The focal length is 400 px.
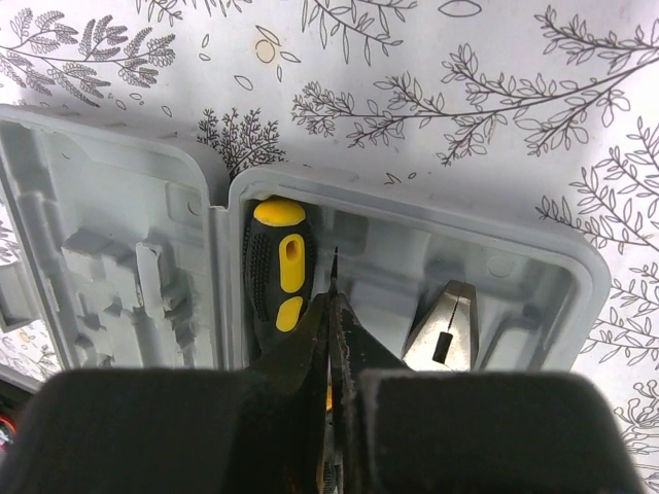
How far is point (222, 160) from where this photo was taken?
0.162 meters

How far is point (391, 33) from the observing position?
120 millimetres

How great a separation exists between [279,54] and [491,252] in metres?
0.099

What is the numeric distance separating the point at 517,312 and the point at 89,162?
0.193 m

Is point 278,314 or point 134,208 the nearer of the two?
point 278,314

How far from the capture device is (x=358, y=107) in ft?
0.437

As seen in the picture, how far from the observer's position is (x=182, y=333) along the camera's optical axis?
0.201m

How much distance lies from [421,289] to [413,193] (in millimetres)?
37

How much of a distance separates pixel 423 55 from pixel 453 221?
5.1 centimetres

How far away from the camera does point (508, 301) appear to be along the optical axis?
0.143 meters

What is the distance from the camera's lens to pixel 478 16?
0.361 feet

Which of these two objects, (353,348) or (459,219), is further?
(459,219)

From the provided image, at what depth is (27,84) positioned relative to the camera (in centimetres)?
18.4

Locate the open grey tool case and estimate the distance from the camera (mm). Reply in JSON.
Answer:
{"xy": [396, 262], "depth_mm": 150}

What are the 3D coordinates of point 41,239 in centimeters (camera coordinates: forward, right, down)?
(20.3, -14.8, -0.6)

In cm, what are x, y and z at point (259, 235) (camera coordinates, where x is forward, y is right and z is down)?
(14.1, -2.5, -0.6)

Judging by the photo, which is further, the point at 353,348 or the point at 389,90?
the point at 389,90

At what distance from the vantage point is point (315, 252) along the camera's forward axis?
15.6 centimetres
